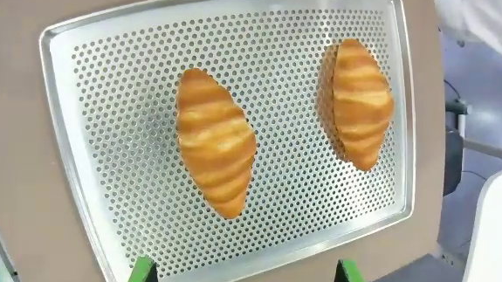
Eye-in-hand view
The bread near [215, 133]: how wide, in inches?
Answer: Maybe 2.6 inches.
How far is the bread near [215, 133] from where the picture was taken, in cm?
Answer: 26.5 centimetres or so.
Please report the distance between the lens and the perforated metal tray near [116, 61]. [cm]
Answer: Roughly 26.5 centimetres from the viewpoint.
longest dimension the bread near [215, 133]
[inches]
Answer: Somewhere around 5.0 inches.
